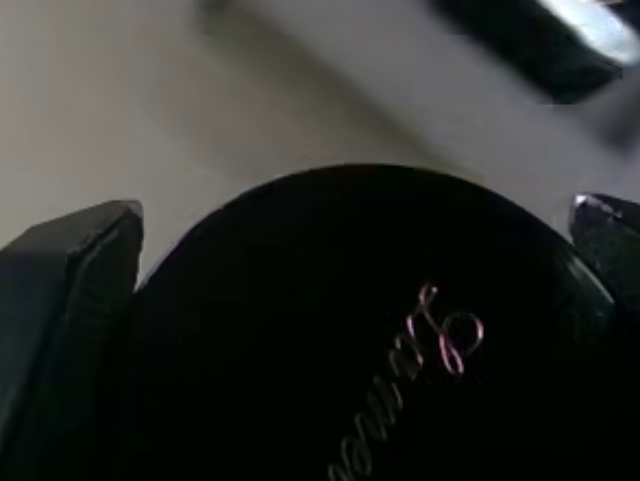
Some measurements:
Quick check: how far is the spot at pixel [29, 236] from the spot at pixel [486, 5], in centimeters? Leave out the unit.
12.9
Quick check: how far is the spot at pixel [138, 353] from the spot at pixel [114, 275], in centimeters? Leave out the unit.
1.2
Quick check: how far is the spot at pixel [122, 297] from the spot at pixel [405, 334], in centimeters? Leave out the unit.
3.0
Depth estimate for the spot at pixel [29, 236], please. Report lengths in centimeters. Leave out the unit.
8.4
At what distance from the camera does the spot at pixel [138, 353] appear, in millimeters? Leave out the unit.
77
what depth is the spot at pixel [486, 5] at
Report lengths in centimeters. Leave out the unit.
18.3
